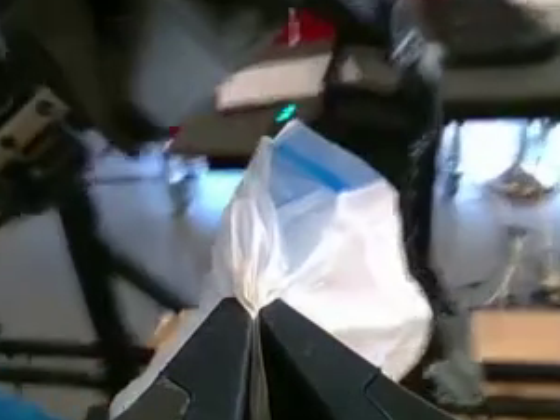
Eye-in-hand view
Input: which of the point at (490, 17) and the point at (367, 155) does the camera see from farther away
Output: point at (490, 17)
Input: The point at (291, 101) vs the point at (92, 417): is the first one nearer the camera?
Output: No.
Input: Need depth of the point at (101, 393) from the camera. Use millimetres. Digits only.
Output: 789
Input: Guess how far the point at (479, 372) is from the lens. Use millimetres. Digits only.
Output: 750
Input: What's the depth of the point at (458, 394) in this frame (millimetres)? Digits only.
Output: 712
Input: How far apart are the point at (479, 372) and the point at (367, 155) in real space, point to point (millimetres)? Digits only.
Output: 378
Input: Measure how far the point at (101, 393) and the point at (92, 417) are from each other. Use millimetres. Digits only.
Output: 54
